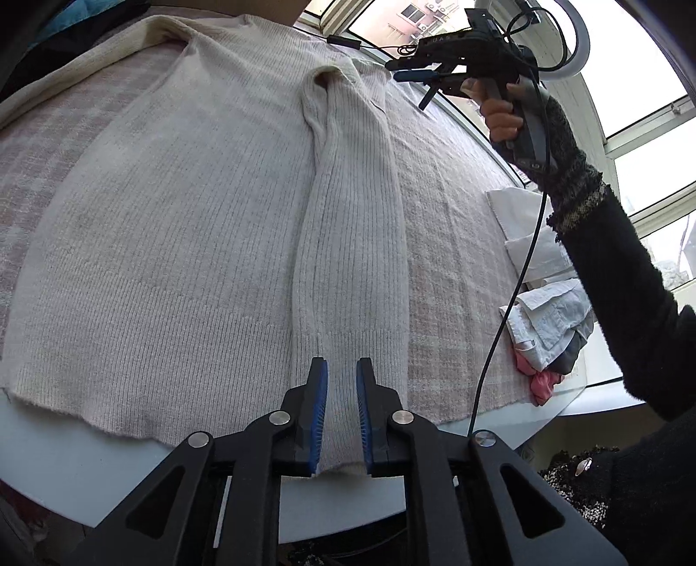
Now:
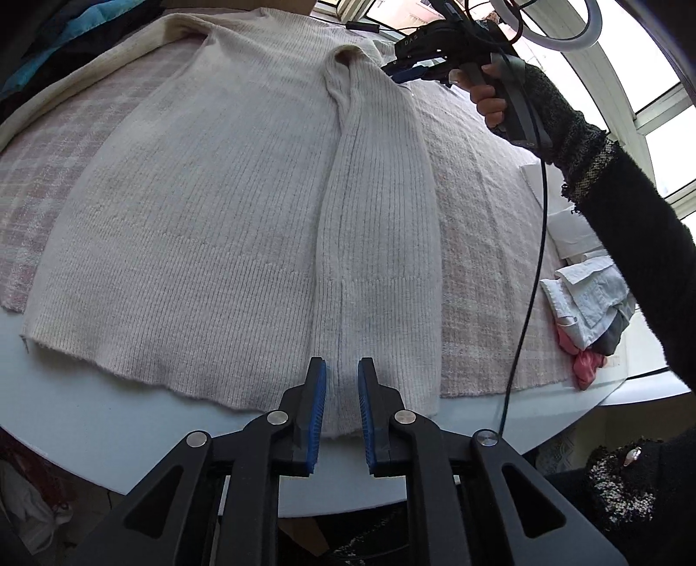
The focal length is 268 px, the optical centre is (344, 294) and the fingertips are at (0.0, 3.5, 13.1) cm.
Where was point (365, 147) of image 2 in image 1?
[339, 188]
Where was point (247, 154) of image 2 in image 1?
[221, 193]
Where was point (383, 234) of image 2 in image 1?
[356, 287]
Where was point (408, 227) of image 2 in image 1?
[380, 279]
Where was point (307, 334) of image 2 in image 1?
[284, 385]
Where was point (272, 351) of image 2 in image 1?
[254, 403]
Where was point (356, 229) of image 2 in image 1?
[330, 280]
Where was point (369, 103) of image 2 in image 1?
[346, 135]
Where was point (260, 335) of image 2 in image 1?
[241, 388]
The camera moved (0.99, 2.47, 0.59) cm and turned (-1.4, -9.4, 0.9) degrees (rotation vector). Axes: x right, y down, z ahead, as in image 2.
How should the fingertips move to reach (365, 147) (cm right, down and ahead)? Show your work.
Same point in image 1: (339, 188)
Lens distortion: too large to triangulate
Depth ~ 17.0 cm
Right of the camera ~ 1.5 cm
Down from the camera ~ -10.4 cm
Offset = (right, down, depth) - fingertips = (1.5, -10.4, 17.0) - (0.0, 3.5, 13.1) = (1.5, -13.9, 3.9) cm
Is that point where the fingertips would close? no
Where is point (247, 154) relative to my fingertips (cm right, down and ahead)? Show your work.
Same point in image 1: (221, 193)
Lens distortion: too large to triangulate
Depth ~ 14.5 cm
Right of the camera ~ -6.1 cm
Down from the camera ~ -8.9 cm
Offset = (right, down, depth) - fingertips = (-6.1, -8.9, 14.5) - (0.0, 3.5, 13.1) = (-6.1, -12.4, 1.4) cm
Is that point where the fingertips would close? no
